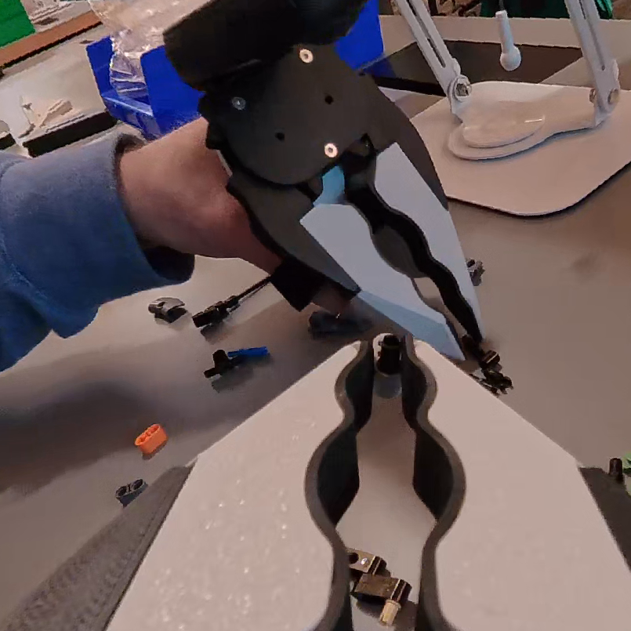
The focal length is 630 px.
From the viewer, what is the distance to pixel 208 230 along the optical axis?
33.4 cm

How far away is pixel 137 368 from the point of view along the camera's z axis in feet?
1.35

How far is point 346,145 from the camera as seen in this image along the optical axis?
0.975 ft

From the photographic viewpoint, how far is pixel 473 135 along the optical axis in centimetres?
48.9

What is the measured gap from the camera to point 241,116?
11.26 inches

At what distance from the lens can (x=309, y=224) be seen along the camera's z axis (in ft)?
0.95

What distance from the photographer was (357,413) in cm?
12.2

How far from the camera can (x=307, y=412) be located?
0.11 meters

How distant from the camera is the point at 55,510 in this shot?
330 millimetres
